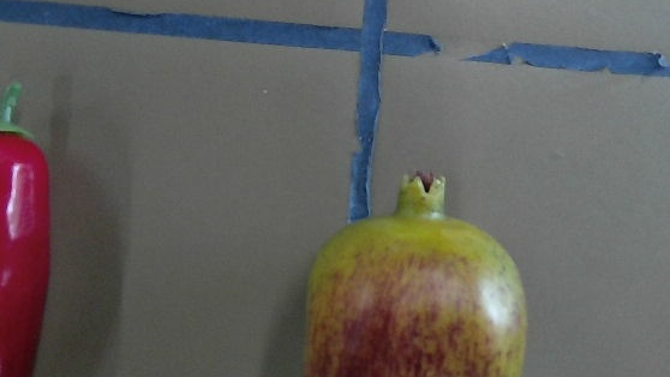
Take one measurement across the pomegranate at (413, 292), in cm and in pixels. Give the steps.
True span ≈ 6.6 cm
Edges: (307, 292), (524, 292)
Span in the image = 524 − 307 = 217 px
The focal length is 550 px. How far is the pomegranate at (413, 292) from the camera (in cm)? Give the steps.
Depth = focal length × true span ÷ span in the image = 550 × 6.6 ÷ 217 = 16.7 cm
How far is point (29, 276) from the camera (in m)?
0.200
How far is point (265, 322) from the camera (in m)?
0.221
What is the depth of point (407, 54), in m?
0.236
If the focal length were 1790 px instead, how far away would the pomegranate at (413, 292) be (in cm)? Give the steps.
Depth = focal length × true span ÷ span in the image = 1790 × 6.6 ÷ 217 = 54.4 cm
